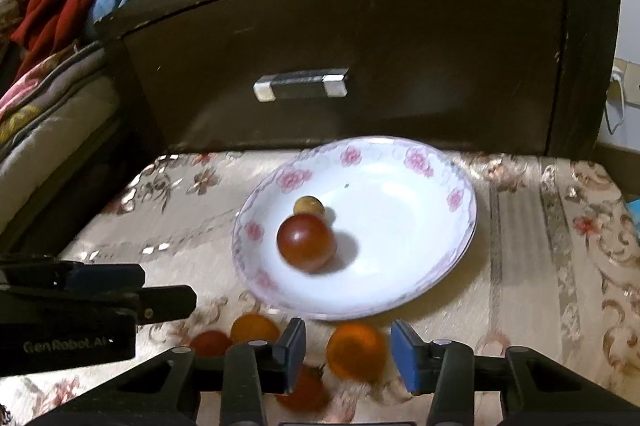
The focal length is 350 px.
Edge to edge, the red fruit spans 4.2 cm.
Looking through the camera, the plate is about 23.4 cm away.
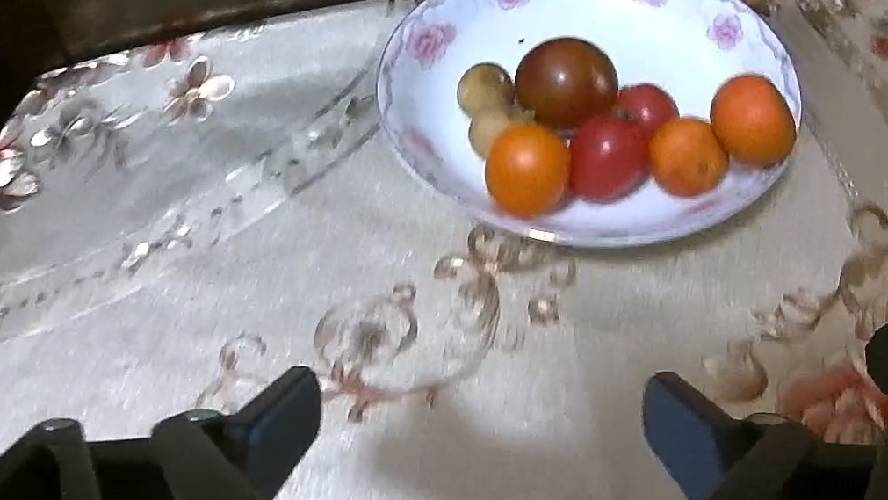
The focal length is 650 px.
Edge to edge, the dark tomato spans 4.2 cm.
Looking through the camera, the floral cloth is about 26.7 cm away.
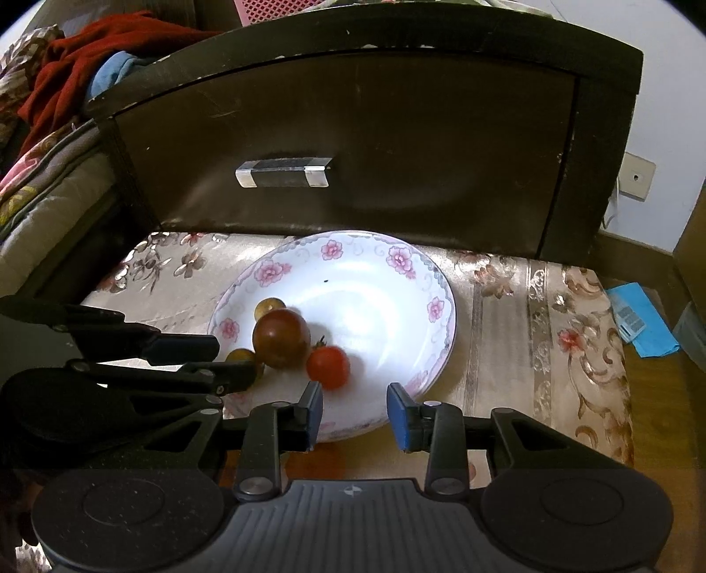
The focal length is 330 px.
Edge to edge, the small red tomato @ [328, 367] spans 2.8 cm.
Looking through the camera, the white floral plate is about 26.2 cm away.
